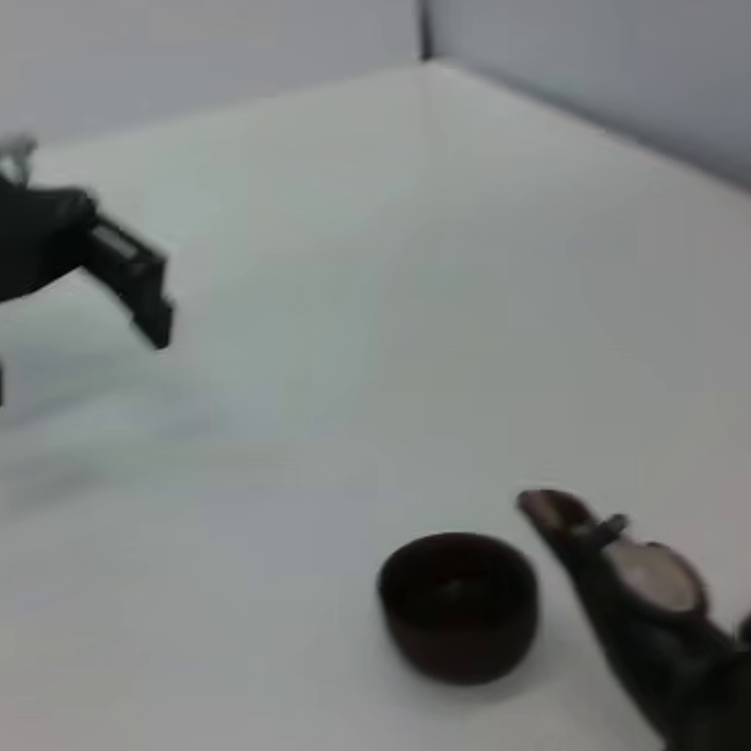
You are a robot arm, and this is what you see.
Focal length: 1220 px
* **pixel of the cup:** (460, 604)
